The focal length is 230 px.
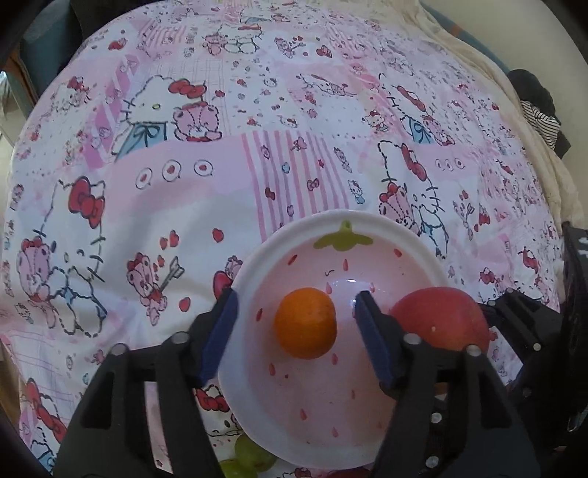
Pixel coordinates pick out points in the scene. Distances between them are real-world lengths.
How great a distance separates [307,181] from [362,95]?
0.175m

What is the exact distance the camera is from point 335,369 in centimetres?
14.6

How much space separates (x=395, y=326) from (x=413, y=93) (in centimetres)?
37.7

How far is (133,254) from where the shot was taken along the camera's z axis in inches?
5.05

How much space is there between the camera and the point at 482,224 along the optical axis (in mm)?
226

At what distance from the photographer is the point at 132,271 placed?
0.128m

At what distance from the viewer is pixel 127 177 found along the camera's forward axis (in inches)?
5.24

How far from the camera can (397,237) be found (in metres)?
0.180

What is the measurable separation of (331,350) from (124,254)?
0.542 ft

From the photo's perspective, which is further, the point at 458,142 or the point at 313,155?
the point at 458,142

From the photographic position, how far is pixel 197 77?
0.641 feet

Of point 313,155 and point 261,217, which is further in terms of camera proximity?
point 313,155

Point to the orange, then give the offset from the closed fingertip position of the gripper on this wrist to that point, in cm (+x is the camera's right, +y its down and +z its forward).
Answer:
(305, 322), offset (0.6, 1.2, -1.4)

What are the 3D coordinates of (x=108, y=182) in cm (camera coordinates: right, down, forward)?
(-14.7, -4.2, 13.0)

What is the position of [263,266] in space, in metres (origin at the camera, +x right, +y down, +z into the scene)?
(-0.021, 0.019, 0.144)

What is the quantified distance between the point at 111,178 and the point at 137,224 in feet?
0.172

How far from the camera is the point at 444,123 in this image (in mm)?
280

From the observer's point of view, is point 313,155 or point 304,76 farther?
point 304,76
